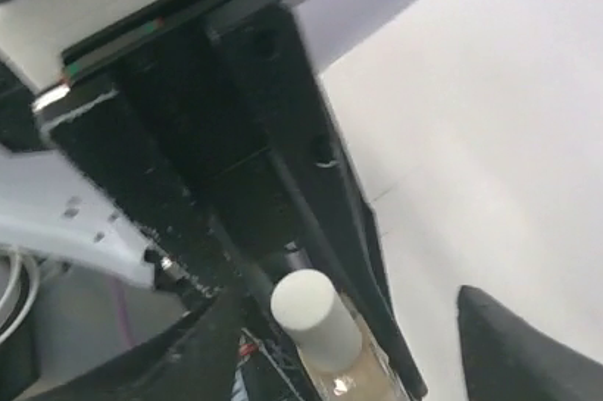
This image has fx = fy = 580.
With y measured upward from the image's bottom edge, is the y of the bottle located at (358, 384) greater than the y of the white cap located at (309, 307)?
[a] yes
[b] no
[b]
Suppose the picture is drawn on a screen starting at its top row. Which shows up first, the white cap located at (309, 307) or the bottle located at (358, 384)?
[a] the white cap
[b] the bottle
[a]
